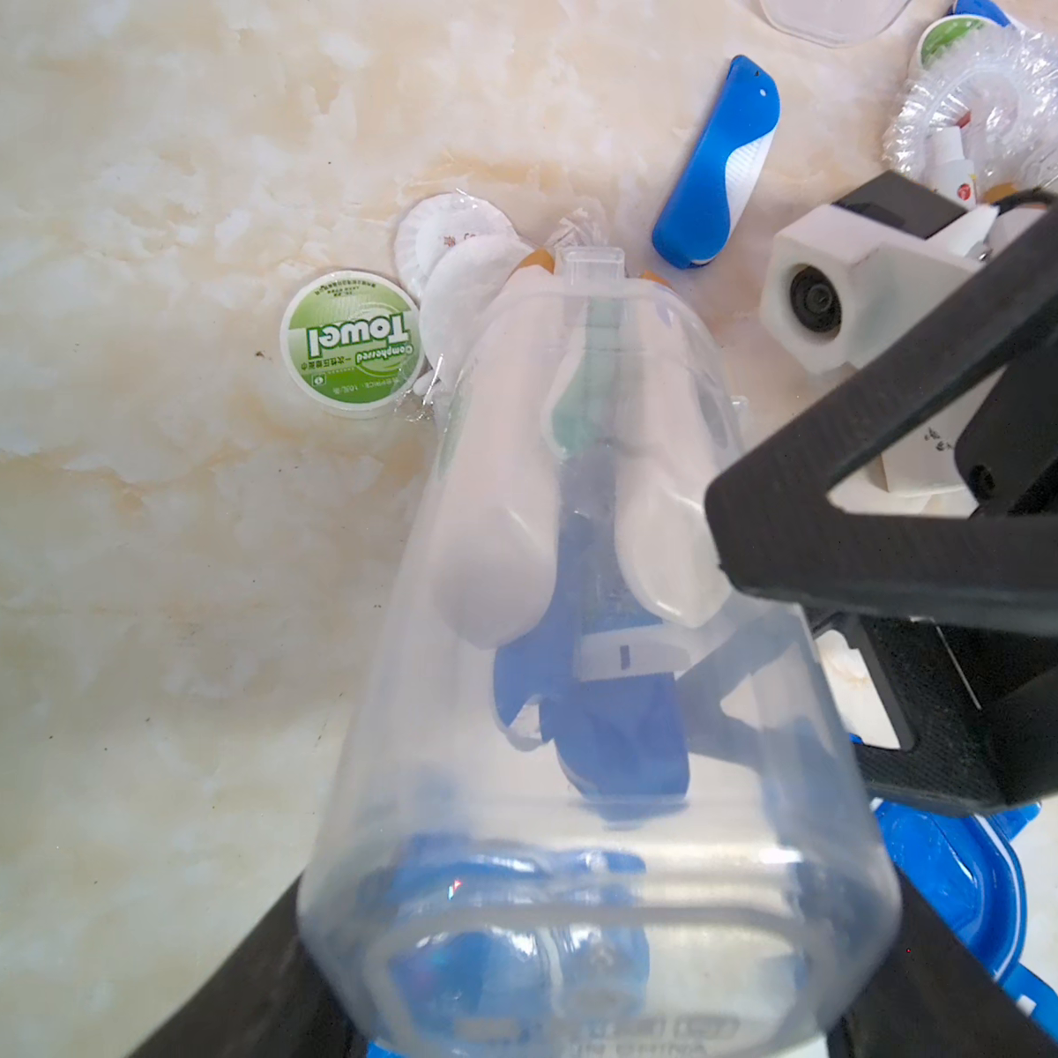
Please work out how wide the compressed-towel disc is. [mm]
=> 45
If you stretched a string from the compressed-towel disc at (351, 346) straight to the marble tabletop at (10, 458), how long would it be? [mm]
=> 103
